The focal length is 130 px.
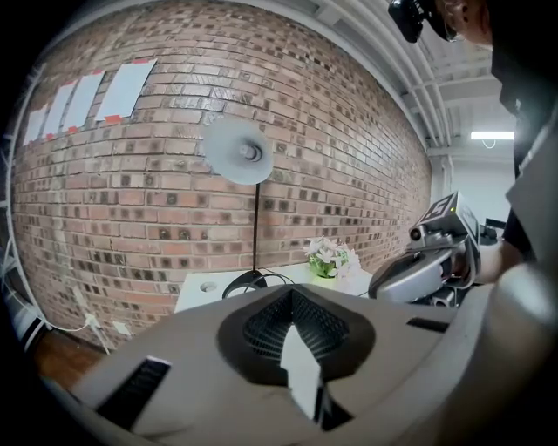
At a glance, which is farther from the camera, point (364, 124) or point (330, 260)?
point (364, 124)

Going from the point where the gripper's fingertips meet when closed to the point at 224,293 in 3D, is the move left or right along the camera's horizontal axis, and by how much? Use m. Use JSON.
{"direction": "left", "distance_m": 0.206}

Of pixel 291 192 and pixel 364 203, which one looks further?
pixel 364 203

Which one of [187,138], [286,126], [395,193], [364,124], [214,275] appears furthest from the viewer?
[395,193]

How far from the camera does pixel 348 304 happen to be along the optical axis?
64 mm

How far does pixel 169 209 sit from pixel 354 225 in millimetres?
943

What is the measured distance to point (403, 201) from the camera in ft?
3.82

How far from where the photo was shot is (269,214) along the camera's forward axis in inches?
21.02

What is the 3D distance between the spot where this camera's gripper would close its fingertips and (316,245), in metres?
0.34

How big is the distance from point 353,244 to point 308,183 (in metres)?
0.54

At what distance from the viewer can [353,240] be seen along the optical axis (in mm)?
821

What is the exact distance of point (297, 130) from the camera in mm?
518

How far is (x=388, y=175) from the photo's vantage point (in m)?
0.92

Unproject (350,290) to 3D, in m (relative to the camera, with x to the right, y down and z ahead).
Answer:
(0.235, 0.275, 0.439)

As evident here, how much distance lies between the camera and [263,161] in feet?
0.89

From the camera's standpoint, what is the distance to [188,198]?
0.39 meters

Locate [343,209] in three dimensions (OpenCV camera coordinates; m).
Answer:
(0.320, -0.053, 0.724)

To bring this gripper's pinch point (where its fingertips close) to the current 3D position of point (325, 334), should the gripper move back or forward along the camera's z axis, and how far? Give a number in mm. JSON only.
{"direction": "back", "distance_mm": 51}

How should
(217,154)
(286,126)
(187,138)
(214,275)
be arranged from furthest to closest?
(286,126) → (214,275) → (187,138) → (217,154)

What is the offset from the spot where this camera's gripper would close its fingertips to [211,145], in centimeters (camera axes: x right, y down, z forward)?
(-15.2, -19.0, 9.7)

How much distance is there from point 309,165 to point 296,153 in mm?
83

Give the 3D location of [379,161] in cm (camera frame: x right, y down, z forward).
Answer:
(69.1, -43.5, 83.3)

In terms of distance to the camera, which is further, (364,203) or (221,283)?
(364,203)

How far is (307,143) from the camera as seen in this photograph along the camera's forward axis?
0.55 meters

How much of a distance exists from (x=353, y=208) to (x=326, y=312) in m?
0.81

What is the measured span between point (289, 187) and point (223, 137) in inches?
14.81

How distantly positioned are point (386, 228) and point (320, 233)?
0.82 meters
